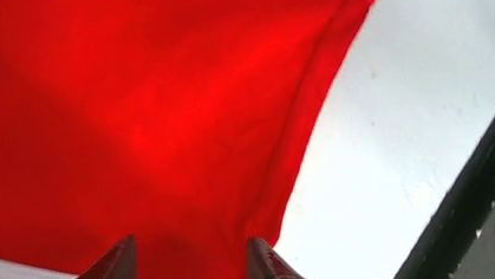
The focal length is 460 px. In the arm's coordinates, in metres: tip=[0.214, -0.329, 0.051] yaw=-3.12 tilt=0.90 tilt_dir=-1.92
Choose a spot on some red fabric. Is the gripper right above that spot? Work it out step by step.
Red fabric: pixel (47, 83)
Spot straight below the gripper: (152, 236)
Gap right in the picture: about -0.038 m
Gap up in the picture: about 0.057 m
Picture right, in the arm's axes = (cos(yaw), sin(yaw)) = (cos(-3.12), sin(-3.12)) = (-1.000, -0.022)
Picture up, in the arm's axes = (-sin(yaw), cos(yaw)) = (0.022, -1.000)
Move = gap right * picture right + gap up * picture up = -0.038 * (-1.000, -0.022) + 0.057 * (0.022, -1.000) = (0.039, -0.056) m
New position = tip + move = (0.214, -0.329) + (0.039, -0.056) = (0.253, -0.385) m
Length of the move = sqrt(0.039^2 + (-0.056)^2) = 0.068 m
Lined up (within 0.02 m)? 0.068 >= 0.02, so no
